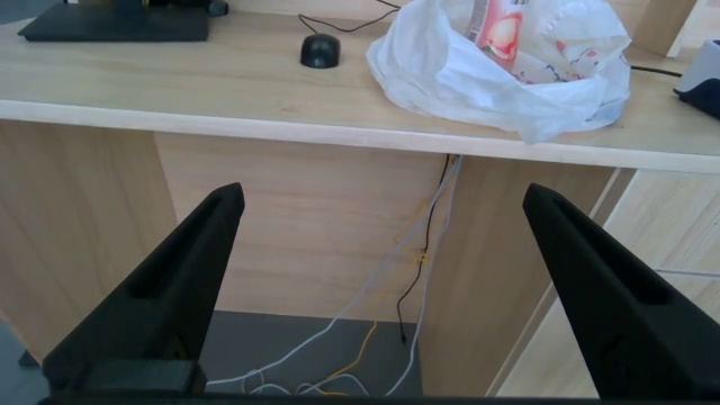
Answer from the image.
Q1. I'd like the distance from the camera to pixel <295, 196>.
A1. around 0.927 meters

Q2. Which is nearest the camera out of pixel <297, 389> and pixel <134, 374>?
A2. pixel <134, 374>

Q3. What's the depth to pixel <620, 147>?
A3. around 0.331 meters

Q4. Give the depth of pixel <695, 206> relative to the camera.
A4. around 0.370 meters

Q5. How far into the scene is pixel <176, 91>, counting from the camera?
A5. around 0.368 meters

Q6. Pixel <273, 158> — depth?
A6. around 0.859 meters

